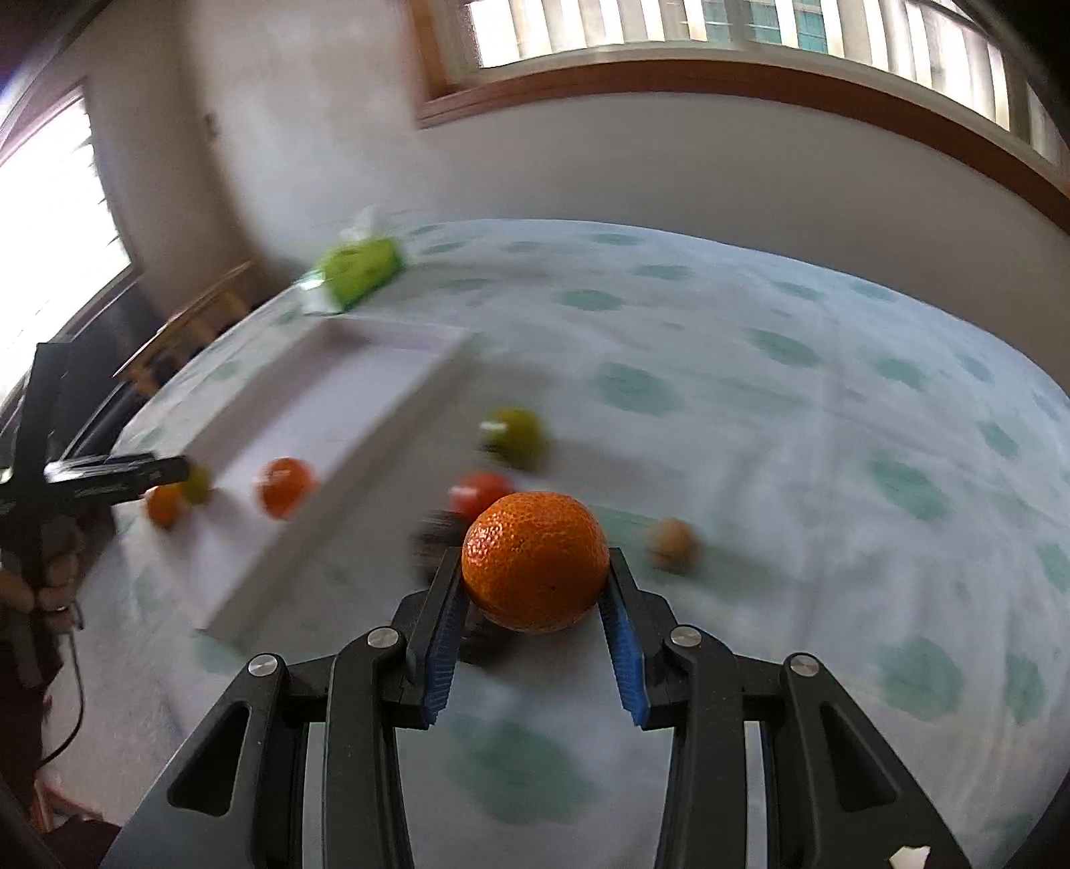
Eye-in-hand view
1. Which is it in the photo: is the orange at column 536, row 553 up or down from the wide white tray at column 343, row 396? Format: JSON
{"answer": "down"}
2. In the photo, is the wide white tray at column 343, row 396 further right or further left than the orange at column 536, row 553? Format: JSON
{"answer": "left"}
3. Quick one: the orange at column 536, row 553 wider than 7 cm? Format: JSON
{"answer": false}
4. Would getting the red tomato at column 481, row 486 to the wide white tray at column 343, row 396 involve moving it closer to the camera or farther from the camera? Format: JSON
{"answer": "farther"}
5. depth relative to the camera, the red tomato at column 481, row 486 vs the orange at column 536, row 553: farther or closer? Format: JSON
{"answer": "farther"}
